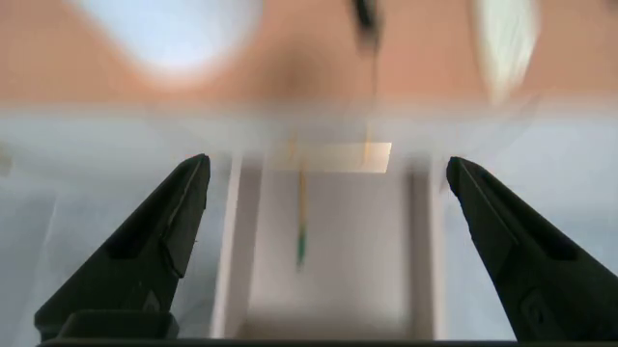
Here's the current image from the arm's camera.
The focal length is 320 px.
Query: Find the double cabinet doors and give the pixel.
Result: I don't see any double cabinet doors in this image.
